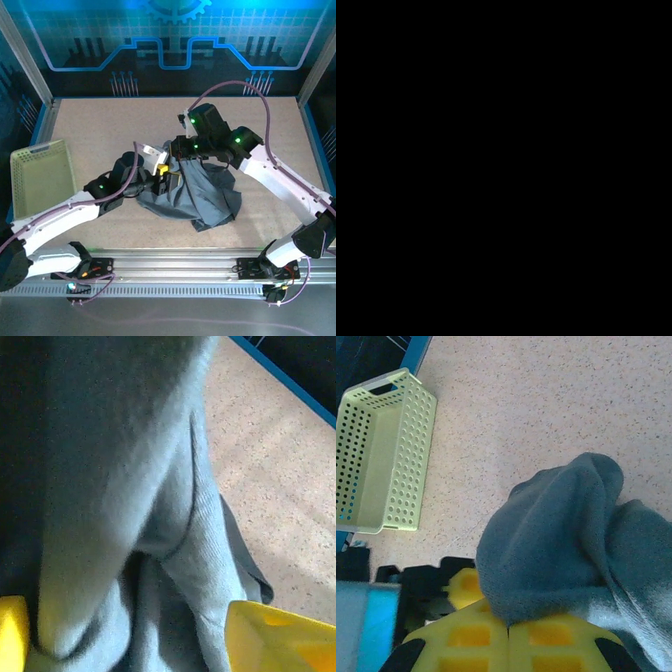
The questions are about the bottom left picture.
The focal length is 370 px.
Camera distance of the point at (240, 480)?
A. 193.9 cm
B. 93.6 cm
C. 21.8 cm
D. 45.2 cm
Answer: D
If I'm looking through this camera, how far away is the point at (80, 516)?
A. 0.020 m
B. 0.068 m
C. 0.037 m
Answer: B
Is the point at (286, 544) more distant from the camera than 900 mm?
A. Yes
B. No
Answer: B
